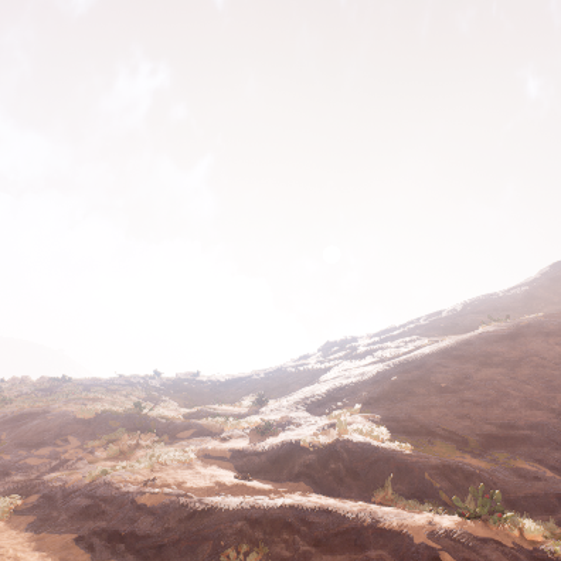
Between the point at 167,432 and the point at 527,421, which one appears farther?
the point at 167,432

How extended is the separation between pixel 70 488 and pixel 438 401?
10.2 meters

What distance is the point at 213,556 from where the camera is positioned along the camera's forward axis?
23.2 ft

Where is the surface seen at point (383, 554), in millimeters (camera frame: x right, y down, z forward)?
(1420, 3811, 6262)

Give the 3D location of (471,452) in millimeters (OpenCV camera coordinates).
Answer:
(4560, 4159, 10824)

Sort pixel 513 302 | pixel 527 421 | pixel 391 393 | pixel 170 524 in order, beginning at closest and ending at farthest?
pixel 170 524 → pixel 527 421 → pixel 391 393 → pixel 513 302

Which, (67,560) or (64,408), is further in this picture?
(64,408)

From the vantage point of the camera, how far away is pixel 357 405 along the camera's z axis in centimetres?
1485

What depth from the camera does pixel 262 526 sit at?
736cm

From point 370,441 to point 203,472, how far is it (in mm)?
4085

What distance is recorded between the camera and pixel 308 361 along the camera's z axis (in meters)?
31.8

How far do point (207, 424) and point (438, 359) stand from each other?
8628mm

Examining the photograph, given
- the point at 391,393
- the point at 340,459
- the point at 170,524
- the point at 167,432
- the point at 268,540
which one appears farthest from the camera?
the point at 167,432

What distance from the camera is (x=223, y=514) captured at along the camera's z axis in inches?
310

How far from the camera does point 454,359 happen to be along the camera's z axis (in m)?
16.2

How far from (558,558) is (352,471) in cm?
451

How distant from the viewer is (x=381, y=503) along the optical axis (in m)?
8.84

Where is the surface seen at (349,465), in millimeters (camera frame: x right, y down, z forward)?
(1518, 4117, 10000)

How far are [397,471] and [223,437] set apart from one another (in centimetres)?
667

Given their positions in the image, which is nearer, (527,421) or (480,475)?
(480,475)

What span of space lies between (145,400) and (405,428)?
1846 cm

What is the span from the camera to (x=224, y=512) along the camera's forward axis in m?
7.94

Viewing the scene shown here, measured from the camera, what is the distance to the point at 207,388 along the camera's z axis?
97.7 feet
